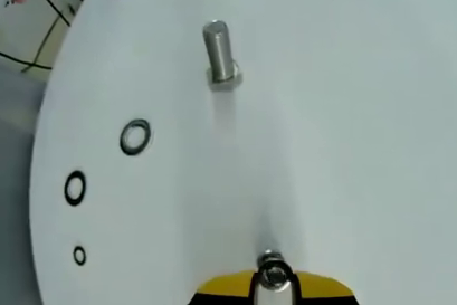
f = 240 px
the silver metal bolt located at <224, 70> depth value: 0.184 meters
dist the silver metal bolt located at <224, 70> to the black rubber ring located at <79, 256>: 0.216 meters
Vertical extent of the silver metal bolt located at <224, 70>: 0.066 meters
